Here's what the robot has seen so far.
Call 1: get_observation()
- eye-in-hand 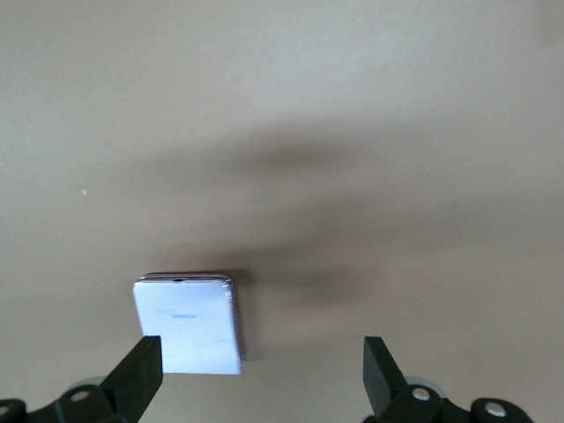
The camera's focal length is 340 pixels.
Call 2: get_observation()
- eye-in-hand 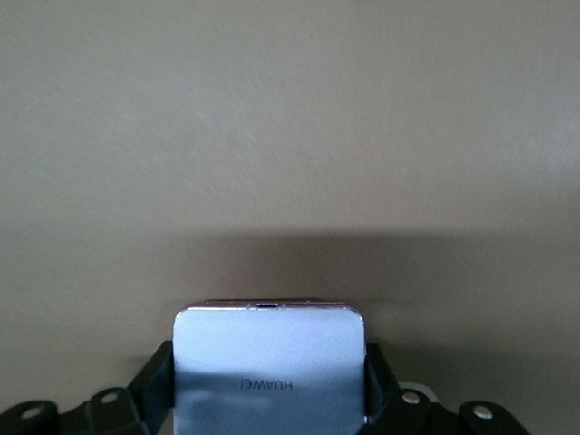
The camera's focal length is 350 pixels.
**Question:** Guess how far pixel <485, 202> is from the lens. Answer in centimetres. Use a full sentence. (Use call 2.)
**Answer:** Pixel <485, 202> appears at a camera distance of 15.2 cm.

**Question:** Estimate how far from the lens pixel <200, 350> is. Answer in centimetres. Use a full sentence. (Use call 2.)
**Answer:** The estimated depth of pixel <200, 350> from the camera is 13.1 cm.

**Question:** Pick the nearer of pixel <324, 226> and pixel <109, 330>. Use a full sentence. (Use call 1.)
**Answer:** Of pixel <324, 226> and pixel <109, 330>, the one in front from the camera's view is pixel <324, 226>.

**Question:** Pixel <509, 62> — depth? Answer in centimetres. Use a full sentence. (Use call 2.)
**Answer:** Looking through the camera, pixel <509, 62> is about 14.7 cm away.

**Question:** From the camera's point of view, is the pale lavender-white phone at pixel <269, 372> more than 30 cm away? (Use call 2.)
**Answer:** Nope

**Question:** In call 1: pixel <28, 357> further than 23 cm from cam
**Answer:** Yep

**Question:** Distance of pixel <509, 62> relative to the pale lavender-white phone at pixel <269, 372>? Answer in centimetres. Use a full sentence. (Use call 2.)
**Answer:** The distance from the pale lavender-white phone at pixel <269, 372> to pixel <509, 62> is 16.0 cm.

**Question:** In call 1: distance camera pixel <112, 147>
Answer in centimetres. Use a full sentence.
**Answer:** Pixel <112, 147> appears at a camera distance of 23.5 cm.

